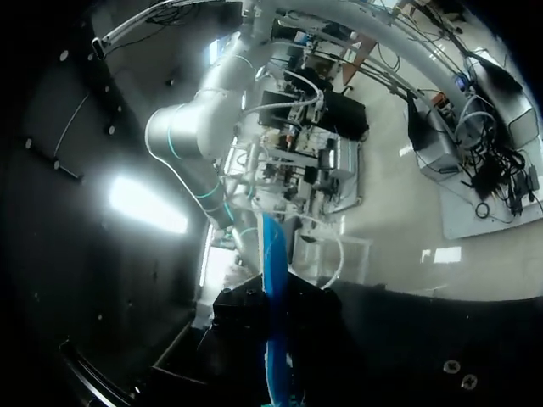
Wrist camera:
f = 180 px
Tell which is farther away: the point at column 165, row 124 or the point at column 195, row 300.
Between the point at column 195, row 300 and the point at column 165, row 124, the one that lies farther from the camera is the point at column 195, row 300.

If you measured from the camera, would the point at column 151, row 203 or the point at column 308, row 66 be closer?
The point at column 151, row 203 and the point at column 308, row 66 differ in depth, and the closer of them is the point at column 151, row 203.

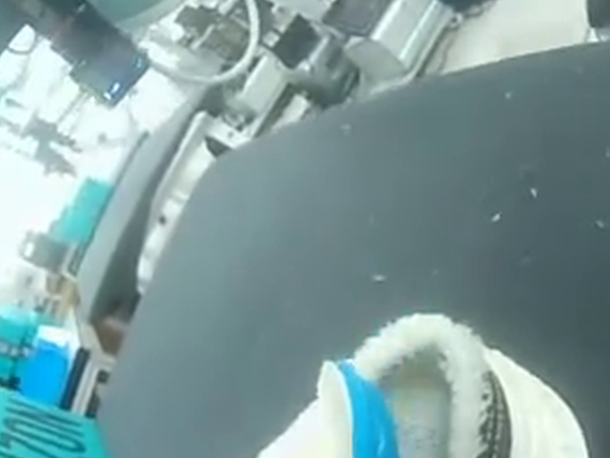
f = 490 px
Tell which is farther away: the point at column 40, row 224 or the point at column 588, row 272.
Between the point at column 588, row 272 and the point at column 40, row 224, the one that lies farther from the camera is the point at column 40, row 224.

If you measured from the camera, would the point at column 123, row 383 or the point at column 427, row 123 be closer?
The point at column 123, row 383 and the point at column 427, row 123 differ in depth, and the closer of them is the point at column 427, row 123.

